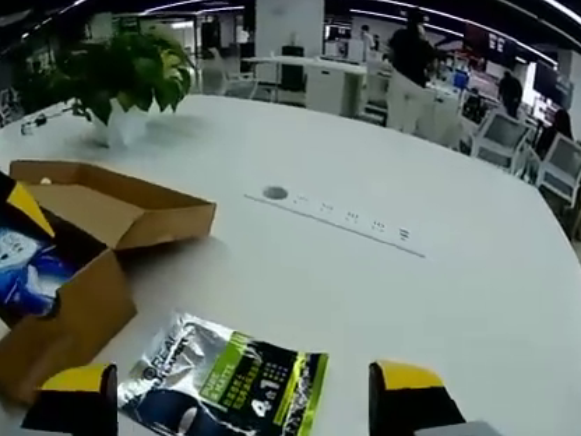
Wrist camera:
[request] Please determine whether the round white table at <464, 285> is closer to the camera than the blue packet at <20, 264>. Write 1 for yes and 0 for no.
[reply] 0
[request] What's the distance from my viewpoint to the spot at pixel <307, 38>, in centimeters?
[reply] 472.8
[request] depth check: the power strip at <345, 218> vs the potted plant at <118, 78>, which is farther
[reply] potted plant
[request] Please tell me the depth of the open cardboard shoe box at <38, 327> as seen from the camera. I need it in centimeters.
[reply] 14.4
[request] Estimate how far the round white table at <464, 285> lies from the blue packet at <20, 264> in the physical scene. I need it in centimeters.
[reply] 55.7
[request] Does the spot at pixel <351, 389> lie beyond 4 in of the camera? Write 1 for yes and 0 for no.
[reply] 1
